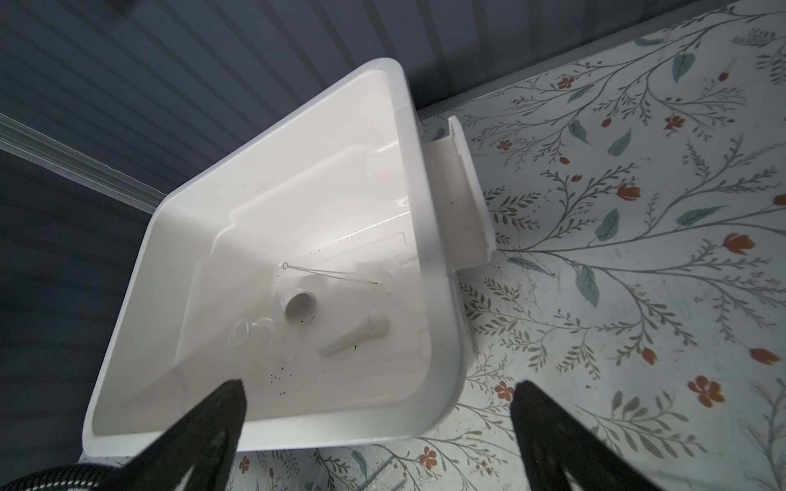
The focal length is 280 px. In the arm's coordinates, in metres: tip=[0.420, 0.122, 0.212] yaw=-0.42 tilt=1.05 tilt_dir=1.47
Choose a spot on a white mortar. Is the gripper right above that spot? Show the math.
White mortar: pixel (300, 308)
Spot straight below the gripper: (406, 396)
Gap right in the image ≈ -0.203 m
Gap up in the image ≈ 0.098 m
Image right, in the arm's axes = (cos(yaw), sin(yaw)) = (cos(-0.42), sin(-0.42)) = (0.913, -0.408)
Image up, in the arm's axes = (-sin(yaw), cos(yaw)) = (0.408, 0.913)
Move = gap right × image right + gap up × image up = -0.203 × (0.913, -0.408) + 0.098 × (0.408, 0.913) = (-0.145, 0.172) m
Goal = tip + move = (0.420, 0.122) + (-0.145, 0.172) = (0.275, 0.294) m
Length of the move = √((-0.145)² + 0.172²) = 0.225 m
Lined up (within 0.02 m)? 0.225 ≥ 0.02, so no
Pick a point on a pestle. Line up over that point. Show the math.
Pestle: pixel (353, 334)
Spot straight below the gripper: (406, 396)
Gap right in the image ≈ -0.136 m
Gap up in the image ≈ 0.065 m
Image right, in the arm's axes = (cos(yaw), sin(yaw)) = (cos(-0.42), sin(-0.42)) = (0.913, -0.408)
Image up, in the arm's axes = (-sin(yaw), cos(yaw)) = (0.408, 0.913)
Move = gap right × image right + gap up × image up = -0.136 × (0.913, -0.408) + 0.065 × (0.408, 0.913) = (-0.098, 0.115) m
Goal = tip + move = (0.420, 0.122) + (-0.098, 0.115) = (0.322, 0.237) m
Length of the move = √((-0.098)² + 0.115²) = 0.151 m
Lined up to begin with (within 0.02 m)? 0.151 ≥ 0.02, so no
